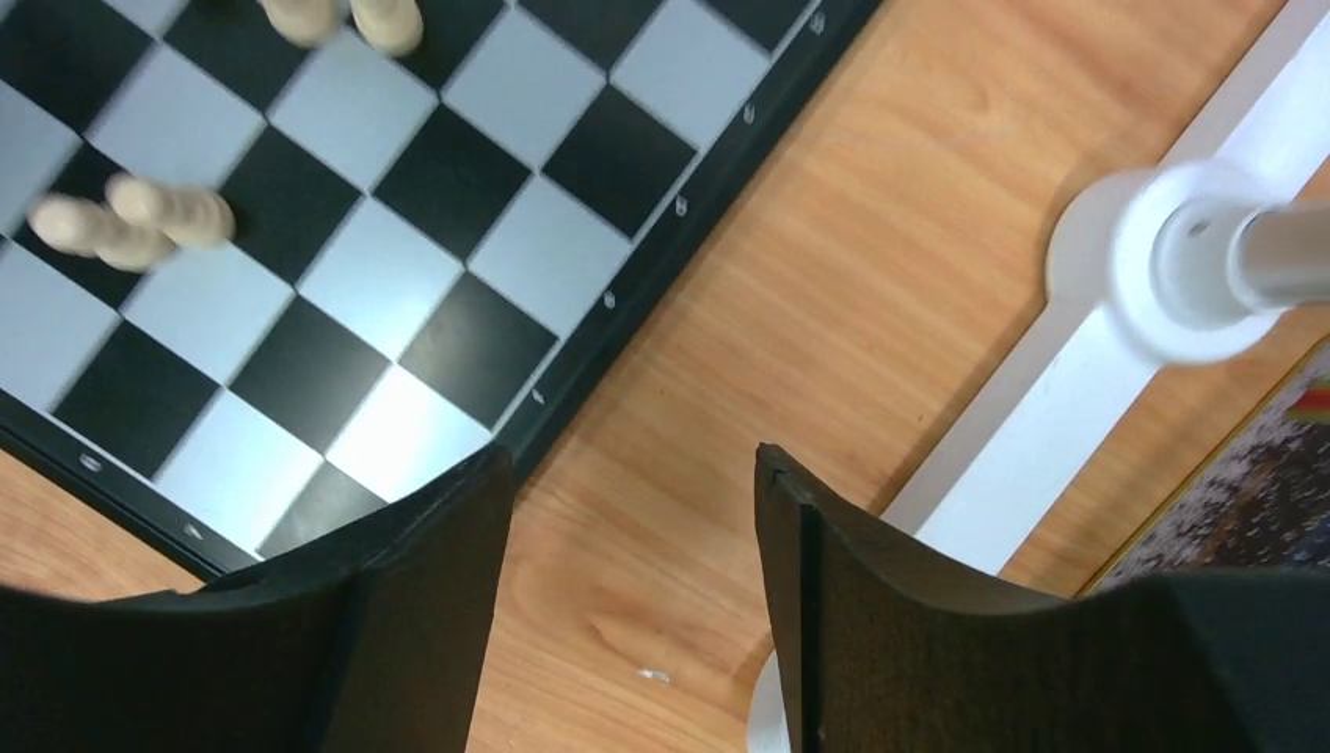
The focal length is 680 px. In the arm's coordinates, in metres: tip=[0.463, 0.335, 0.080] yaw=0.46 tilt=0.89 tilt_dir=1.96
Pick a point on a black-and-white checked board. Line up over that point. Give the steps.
Black-and-white checked board: pixel (477, 187)
Going straight down, the gripper lands at: (624, 441)
Offset right in the image ≈ -0.040 m
Offset up in the image ≈ 0.069 m
Image right, in the arm's axes = (cos(yaw), sin(yaw)) = (cos(0.46), sin(0.46)) = (0.896, 0.444)
Image up, in the arm's axes = (-sin(yaw), cos(yaw)) = (-0.444, 0.896)
Move = offset right · image right + offset up · image up = -0.040 · (0.896, 0.444) + 0.069 · (-0.444, 0.896) = (-0.066, 0.044) m
New position = tip + move = (0.463, 0.335) + (-0.066, 0.044) = (0.397, 0.379) m
Distance to move = √((-0.066)² + 0.044²) = 0.079 m
Lined up already (within 0.02 m)? 0.079 ≥ 0.02, so no
